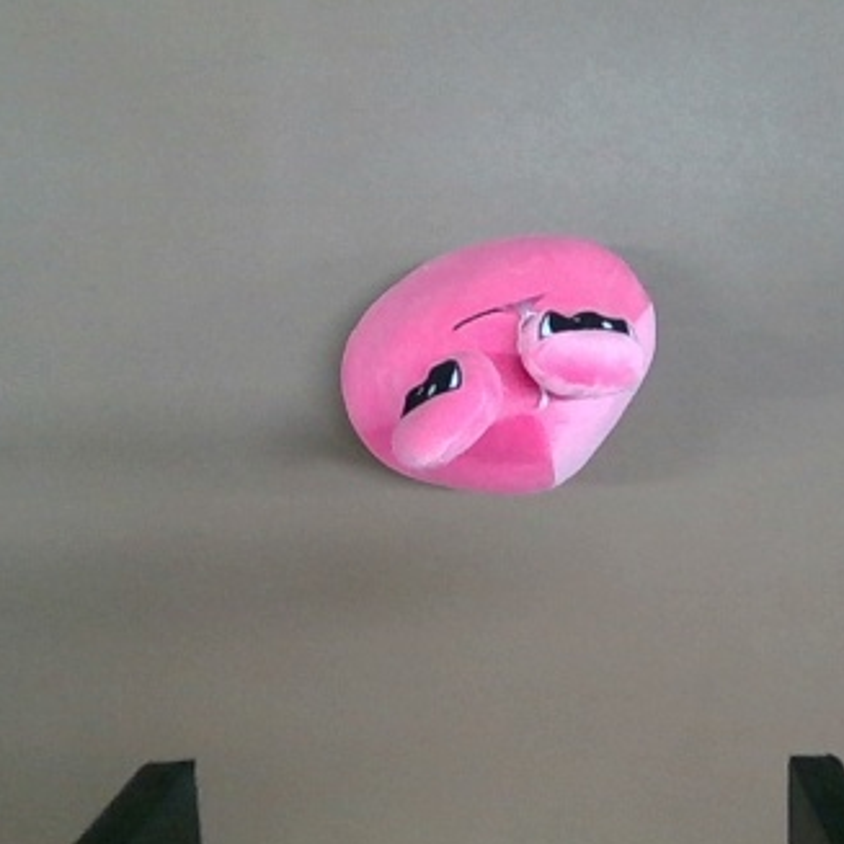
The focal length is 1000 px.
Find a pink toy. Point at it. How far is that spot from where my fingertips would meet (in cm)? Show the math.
Where the fingertips would meet: at (495, 772), depth ≈ 16.4 cm
Pink toy: at (494, 367), depth ≈ 48.7 cm
Forward = object depth - fingertip depth = 48.7 - 16.4 = 32.3 cm
Right of the fingertips ≈ -2.2 cm
Down from the fingertips ≈ -8.0 cm
Straight-line distance = √(forward² + right² + down²) = √(32.3² + (-2.2)² + (-8.0)²) = 33.3 cm
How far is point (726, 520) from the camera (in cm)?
69.3
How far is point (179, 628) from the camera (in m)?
0.672
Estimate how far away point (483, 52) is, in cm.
63.2
